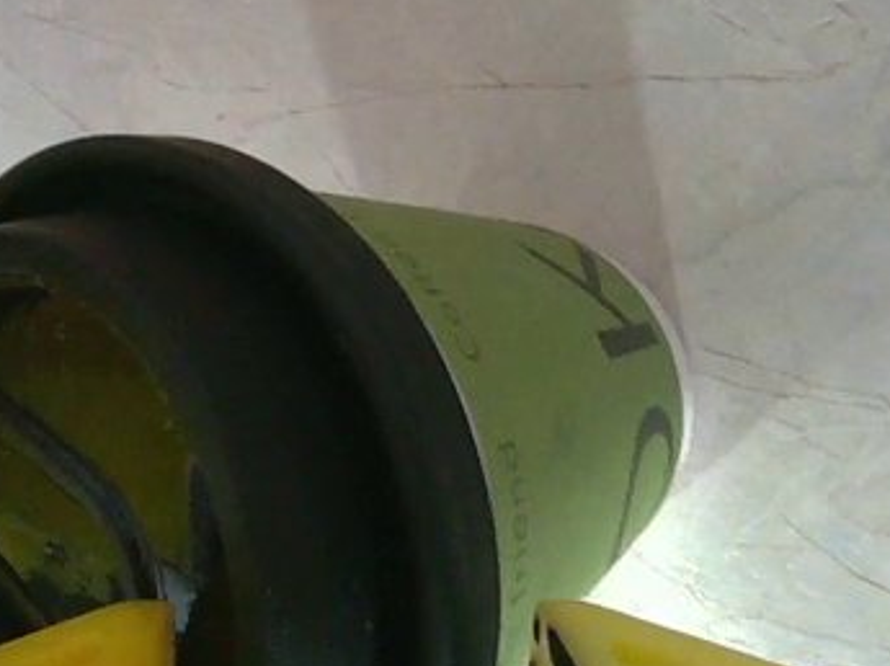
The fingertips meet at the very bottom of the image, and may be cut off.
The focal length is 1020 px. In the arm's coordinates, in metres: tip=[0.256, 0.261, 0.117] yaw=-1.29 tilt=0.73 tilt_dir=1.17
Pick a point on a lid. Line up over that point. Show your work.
Lid: at (354, 427)
Going straight down, the gripper lands at: (357, 654)
Error right in the image ≈ 0.001 m
Error up in the image ≈ 0.022 m
Image right, in the arm's axes = (cos(yaw), sin(yaw)) = (cos(-1.29), sin(-1.29)) = (0.277, -0.961)
Image up, in the arm's axes = (-sin(yaw), cos(yaw)) = (0.961, 0.277)
Move = error right × image right + error up × image up = 0.001 × (0.277, -0.961) + 0.022 × (0.961, 0.277) = (0.021, 0.005) m
Target = tip + move = (0.256, 0.261) + (0.021, 0.005) = (0.277, 0.266) m
Distance to move = √(0.021² + 0.005²) = 0.022 m
Already lined up (within 0.02 m)? 0.022 ≥ 0.02, so no
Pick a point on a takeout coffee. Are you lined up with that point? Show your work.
Takeout coffee: at (561, 398)
Going straight down, the gripper lands at: (357, 654)
Error right in the image ≈ 0.006 m
Error up in the image ≈ 0.020 m
Image right, in the arm's axes = (cos(yaw), sin(yaw)) = (cos(-1.29), sin(-1.29)) = (0.277, -0.961)
Image up, in the arm's axes = (-sin(yaw), cos(yaw)) = (0.961, 0.277)
Move = error right × image right + error up × image up = 0.006 × (0.277, -0.961) + 0.020 × (0.961, 0.277) = (0.021, 0.000) m
Target = tip + move = (0.256, 0.261) + (0.021, 0.000) = (0.277, 0.261) m
Distance to move = √(0.021² + 0.000²) = 0.021 m
Lined up (within 0.02 m)? 0.021 ≥ 0.02, so no
